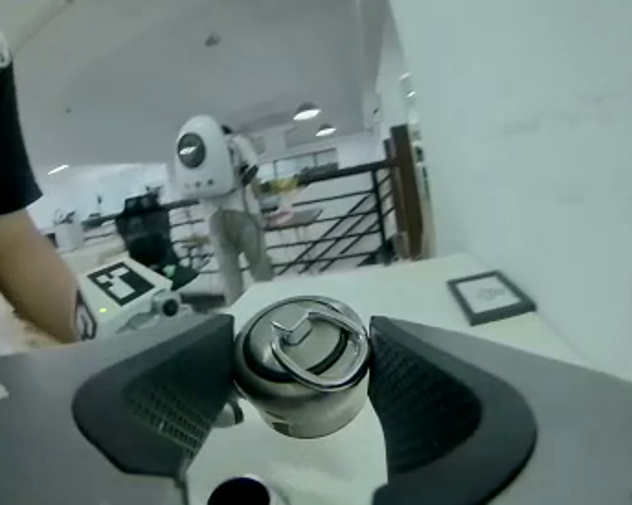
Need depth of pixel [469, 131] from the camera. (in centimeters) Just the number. 52.2
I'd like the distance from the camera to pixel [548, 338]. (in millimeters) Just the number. 331
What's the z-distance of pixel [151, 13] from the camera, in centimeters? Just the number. 207.0
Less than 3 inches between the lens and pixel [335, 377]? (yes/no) no
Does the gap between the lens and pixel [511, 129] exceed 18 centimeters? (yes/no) yes
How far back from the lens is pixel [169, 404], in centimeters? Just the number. 7.0
